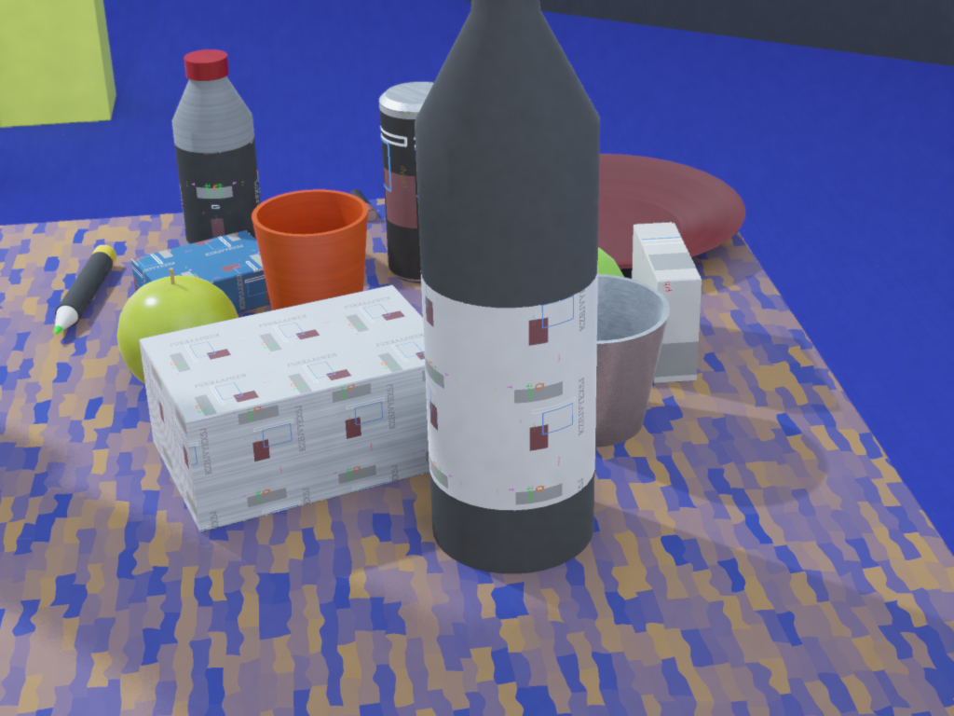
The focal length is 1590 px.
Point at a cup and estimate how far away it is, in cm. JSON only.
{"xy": [311, 255], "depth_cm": 97.4}
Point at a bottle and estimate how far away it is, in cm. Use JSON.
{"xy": [214, 151], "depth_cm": 111.8}
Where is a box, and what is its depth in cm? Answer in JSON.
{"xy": [290, 405], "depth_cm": 85.5}
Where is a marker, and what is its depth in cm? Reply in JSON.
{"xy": [84, 287], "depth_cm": 110.3}
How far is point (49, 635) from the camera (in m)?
0.792
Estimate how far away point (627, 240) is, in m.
1.178
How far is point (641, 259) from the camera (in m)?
1.017
